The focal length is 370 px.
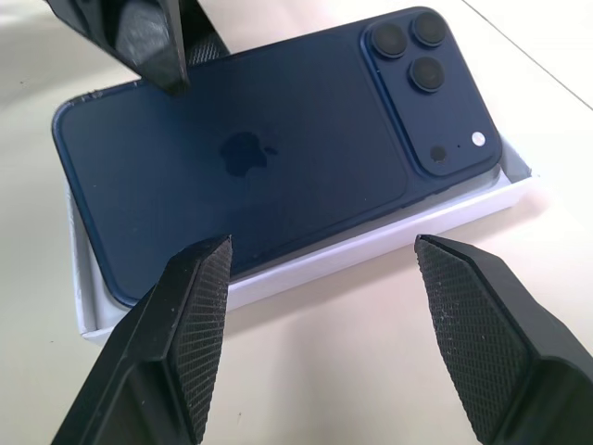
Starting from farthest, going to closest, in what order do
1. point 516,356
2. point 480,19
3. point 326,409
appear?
1. point 480,19
2. point 326,409
3. point 516,356

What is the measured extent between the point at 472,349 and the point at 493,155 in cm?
10.3

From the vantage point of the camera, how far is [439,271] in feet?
0.288

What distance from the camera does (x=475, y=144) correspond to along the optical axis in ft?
0.481

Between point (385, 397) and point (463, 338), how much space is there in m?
0.057

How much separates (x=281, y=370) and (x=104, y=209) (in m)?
0.081

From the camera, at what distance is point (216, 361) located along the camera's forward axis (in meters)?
0.080

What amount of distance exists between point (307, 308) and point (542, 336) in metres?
0.087

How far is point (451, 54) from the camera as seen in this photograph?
0.498 feet

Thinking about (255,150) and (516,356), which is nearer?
(516,356)

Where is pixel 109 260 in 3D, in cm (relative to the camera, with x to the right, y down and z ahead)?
(-5.9, 1.2, 11.7)

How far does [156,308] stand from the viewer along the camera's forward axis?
2.60 inches

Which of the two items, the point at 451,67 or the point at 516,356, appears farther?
the point at 451,67

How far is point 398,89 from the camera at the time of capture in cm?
14.4

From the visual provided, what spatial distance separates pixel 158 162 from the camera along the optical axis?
4.84 inches

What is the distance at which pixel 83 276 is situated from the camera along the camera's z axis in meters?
0.120

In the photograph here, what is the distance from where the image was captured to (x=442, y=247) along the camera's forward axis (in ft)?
0.283

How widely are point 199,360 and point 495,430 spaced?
55mm

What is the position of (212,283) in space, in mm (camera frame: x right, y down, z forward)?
(-18, 14, 81)

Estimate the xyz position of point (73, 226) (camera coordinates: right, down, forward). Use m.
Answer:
(-0.074, 0.001, 0.122)

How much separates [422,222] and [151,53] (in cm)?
10.6

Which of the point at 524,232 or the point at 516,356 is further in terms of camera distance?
the point at 524,232

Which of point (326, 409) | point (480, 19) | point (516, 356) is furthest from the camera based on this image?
point (480, 19)
